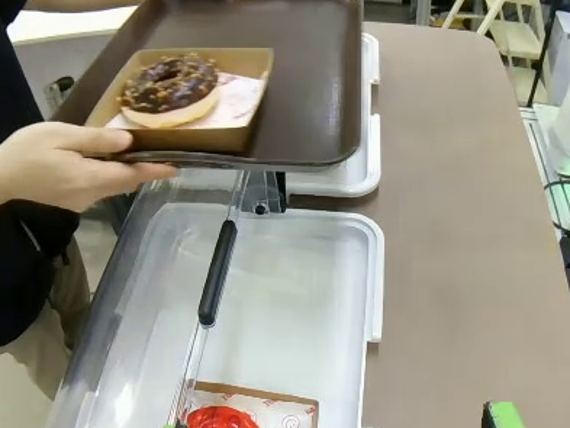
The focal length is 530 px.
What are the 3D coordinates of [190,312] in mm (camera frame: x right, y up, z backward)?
(-107, -111, -582)

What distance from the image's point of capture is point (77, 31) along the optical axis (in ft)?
3.939

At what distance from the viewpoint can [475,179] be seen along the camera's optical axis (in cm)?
73.6

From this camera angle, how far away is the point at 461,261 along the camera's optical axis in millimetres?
634

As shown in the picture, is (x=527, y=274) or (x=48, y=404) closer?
(x=527, y=274)

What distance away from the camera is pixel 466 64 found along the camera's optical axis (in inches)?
37.81

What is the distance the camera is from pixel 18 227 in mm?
649

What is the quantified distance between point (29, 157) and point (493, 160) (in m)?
0.648

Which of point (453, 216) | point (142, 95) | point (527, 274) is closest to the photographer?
point (142, 95)

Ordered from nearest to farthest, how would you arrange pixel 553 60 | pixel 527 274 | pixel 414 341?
pixel 414 341 → pixel 527 274 → pixel 553 60

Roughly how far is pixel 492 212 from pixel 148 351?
0.484 meters

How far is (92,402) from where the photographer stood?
1.544 feet

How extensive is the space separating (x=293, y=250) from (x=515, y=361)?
29.6cm

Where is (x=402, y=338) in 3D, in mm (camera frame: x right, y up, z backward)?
(131, -137, -564)

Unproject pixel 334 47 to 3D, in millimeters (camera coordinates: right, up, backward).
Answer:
(56, 195, -591)

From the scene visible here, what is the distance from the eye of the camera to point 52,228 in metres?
0.728

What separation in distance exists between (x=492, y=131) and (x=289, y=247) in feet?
1.362

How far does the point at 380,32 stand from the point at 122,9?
2.166ft

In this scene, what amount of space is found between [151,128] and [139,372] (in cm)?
26.1

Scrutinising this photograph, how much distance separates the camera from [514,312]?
0.579 meters

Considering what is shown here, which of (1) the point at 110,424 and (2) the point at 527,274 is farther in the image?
(2) the point at 527,274

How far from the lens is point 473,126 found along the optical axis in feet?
2.700
